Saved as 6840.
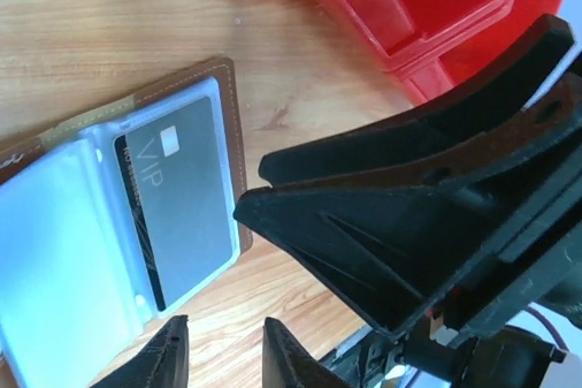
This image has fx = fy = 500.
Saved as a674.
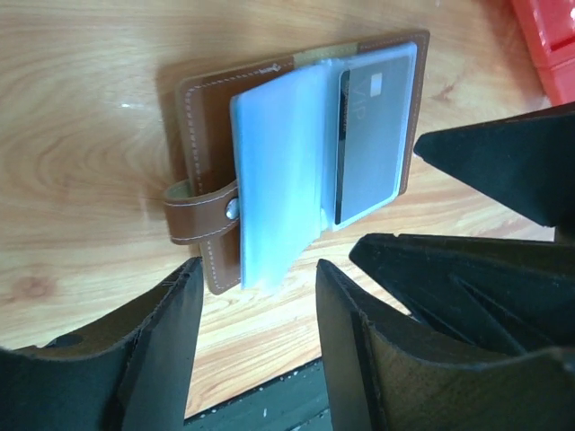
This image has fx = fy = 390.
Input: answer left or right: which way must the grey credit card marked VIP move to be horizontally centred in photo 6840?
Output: right
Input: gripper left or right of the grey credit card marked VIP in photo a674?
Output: left
